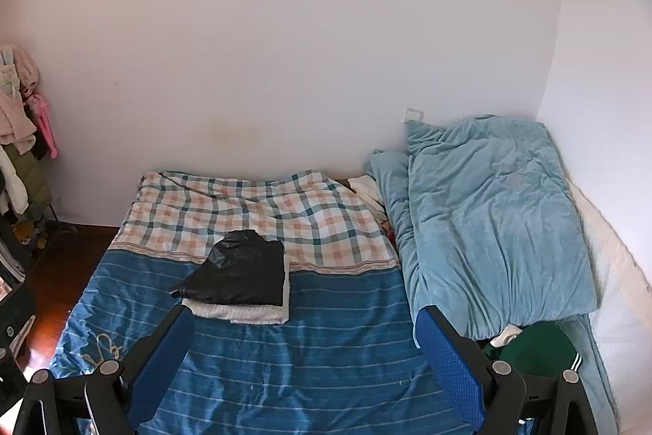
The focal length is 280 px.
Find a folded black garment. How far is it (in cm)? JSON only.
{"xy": [240, 272], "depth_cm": 83.0}
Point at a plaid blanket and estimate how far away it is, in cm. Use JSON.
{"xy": [252, 211], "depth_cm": 120.8}
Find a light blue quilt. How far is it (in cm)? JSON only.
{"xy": [489, 220], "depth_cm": 108.1}
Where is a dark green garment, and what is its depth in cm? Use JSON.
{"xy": [535, 350], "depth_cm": 75.4}
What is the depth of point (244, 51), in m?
1.031
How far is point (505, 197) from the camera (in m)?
1.112
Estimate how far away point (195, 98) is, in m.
1.149
